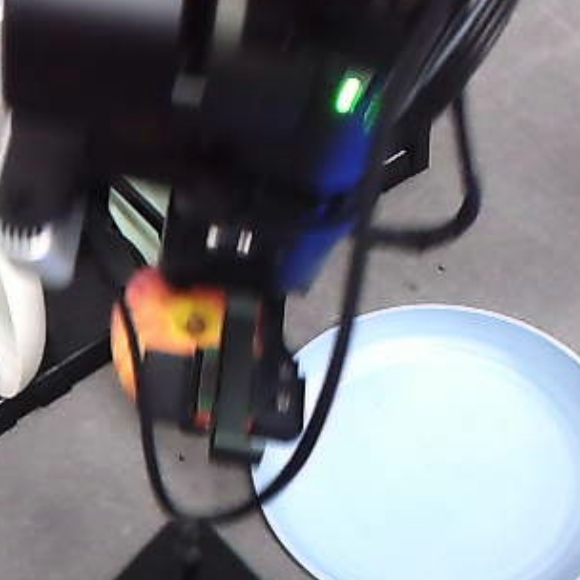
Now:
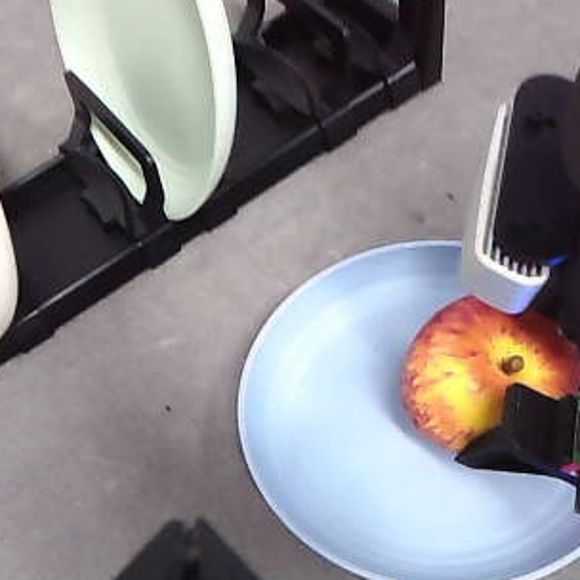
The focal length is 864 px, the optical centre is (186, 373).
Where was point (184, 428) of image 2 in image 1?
[197, 475]
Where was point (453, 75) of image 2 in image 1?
[439, 161]
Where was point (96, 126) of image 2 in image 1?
[114, 201]
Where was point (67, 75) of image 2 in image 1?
hidden
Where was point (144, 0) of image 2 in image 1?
hidden
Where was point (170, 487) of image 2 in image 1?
hidden
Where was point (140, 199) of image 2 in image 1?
[154, 266]
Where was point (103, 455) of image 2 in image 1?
[119, 501]
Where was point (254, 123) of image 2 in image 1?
hidden
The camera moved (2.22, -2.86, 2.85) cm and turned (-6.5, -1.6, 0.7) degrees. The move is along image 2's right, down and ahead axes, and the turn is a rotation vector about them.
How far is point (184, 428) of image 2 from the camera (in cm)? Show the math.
Same point in image 1: (197, 475)
Lens distortion: small
Corrected for the turn = (197, 475) rotated by (6.5, 1.6, -0.7) degrees = (222, 376)
Parallax in y = 376 − 428 = -52 px
Pixels from centre = 376 − 373 = 3 px
Depth = (focal length × move down − pixels from centre × move ahead) ÷ parallax = (864 × (-2.86) − 3 × 2.85) ÷ (-52) = (-2471.04 − 8.55) ÷ (-52) = -2479.59 ÷ (-52) = 47.7 cm
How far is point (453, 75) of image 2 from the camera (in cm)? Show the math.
Same point in image 1: (439, 161)
Lens distortion: small
Corrected for the turn = (439, 161) rotated by (6.5, 1.6, -0.7) degrees = (472, 48)
Parallax in y = 48 − 75 = -27 px
Pixels from centre = 48 − 373 = -325 px
Depth = (focal length × move down − pixels from centre × move ahead) ÷ parallax = (864 × (-2.86) − (-325) × 2.85) ÷ (-27) = (-2471.04 − (-926.25)) ÷ (-27) = -1544.79 ÷ (-27) = 57.2 cm
